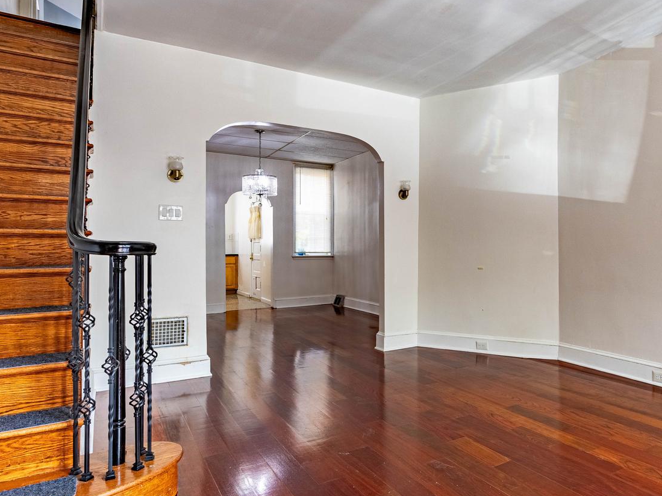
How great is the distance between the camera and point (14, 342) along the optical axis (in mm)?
2560

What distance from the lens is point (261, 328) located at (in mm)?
6723

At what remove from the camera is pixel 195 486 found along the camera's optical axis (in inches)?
95.6

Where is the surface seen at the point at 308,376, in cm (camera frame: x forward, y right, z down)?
(422, -14, 107)

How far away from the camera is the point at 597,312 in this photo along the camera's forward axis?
390 cm

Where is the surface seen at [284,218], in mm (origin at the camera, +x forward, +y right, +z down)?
(8846, -680, -493)

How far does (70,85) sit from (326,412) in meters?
2.97

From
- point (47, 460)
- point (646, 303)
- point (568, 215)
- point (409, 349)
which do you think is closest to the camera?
point (47, 460)

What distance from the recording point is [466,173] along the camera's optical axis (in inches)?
193

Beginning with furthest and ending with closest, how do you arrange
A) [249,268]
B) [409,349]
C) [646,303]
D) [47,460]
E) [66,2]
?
[249,268], [66,2], [409,349], [646,303], [47,460]

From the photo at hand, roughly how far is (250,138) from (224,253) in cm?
193

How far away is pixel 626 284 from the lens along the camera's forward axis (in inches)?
143

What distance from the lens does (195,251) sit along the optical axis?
4357 mm

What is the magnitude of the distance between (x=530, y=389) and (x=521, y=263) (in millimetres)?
1421

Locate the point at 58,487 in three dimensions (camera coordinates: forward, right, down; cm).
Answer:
(207, -96, 88)

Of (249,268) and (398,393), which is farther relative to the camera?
(249,268)

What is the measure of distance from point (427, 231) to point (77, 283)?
3662 millimetres

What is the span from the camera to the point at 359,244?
8265 mm

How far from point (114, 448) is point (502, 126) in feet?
13.3

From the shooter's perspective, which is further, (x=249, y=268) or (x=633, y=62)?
(x=249, y=268)

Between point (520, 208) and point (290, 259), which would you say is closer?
point (520, 208)

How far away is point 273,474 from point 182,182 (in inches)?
102

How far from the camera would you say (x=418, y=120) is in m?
5.32
